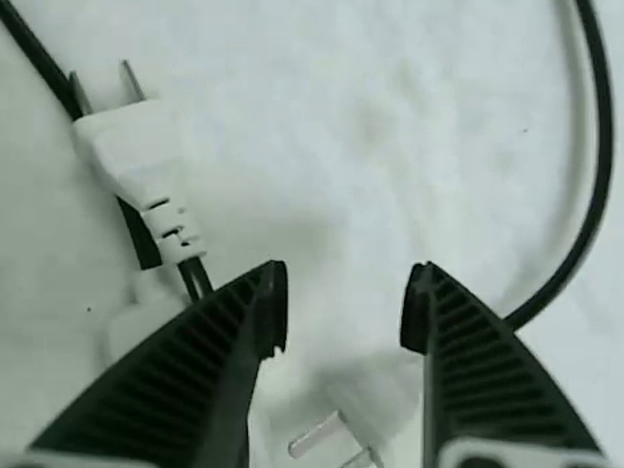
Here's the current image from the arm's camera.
**Camera-to-pixel (415, 258) range?**
0.169 m

**What's the distance from my viewpoint to pixel (379, 256)?**
0.169 m

**Give me the depth of pixel (151, 92).**
0.160 m

